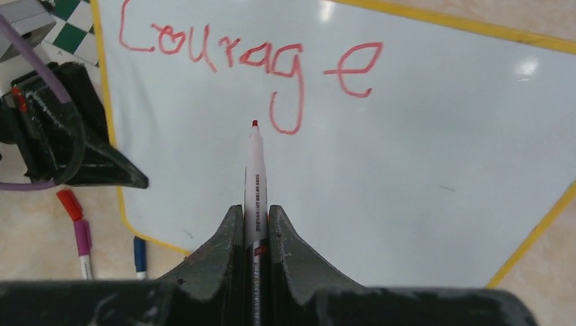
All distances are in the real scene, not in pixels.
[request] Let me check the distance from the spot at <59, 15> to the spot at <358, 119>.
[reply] From the spot at <59, 15> to the spot at <358, 119> it is 458 mm.
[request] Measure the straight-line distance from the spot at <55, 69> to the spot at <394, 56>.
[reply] As the crow flies, the spot at <55, 69> to the spot at <394, 56> is 277 mm.
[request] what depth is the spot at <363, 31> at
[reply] The spot at <363, 31> appears at a camera distance of 210 mm.
